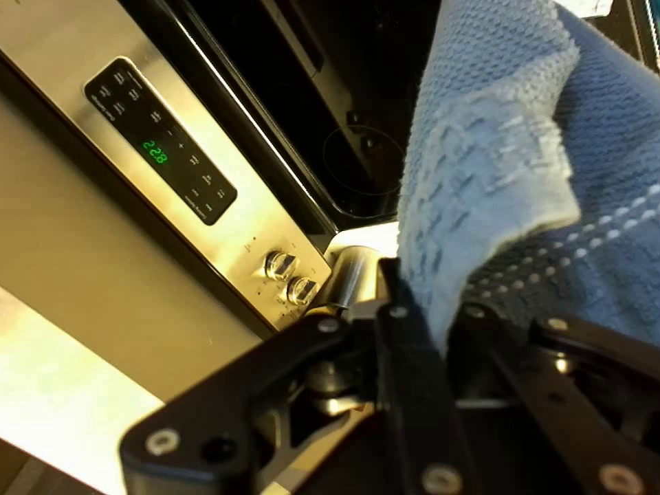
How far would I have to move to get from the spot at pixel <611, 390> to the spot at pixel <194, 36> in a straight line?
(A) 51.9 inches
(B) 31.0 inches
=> (B) 31.0 inches
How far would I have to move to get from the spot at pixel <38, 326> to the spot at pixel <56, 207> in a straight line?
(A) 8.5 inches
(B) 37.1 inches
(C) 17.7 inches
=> (C) 17.7 inches
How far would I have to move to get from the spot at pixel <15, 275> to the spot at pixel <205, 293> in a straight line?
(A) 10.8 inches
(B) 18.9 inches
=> (A) 10.8 inches
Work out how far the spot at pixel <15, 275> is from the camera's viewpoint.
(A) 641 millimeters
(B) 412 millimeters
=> (A) 641 millimeters
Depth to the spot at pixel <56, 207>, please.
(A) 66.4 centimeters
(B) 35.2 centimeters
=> (A) 66.4 centimeters
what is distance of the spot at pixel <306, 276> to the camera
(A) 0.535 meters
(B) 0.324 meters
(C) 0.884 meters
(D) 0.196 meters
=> (C) 0.884 meters
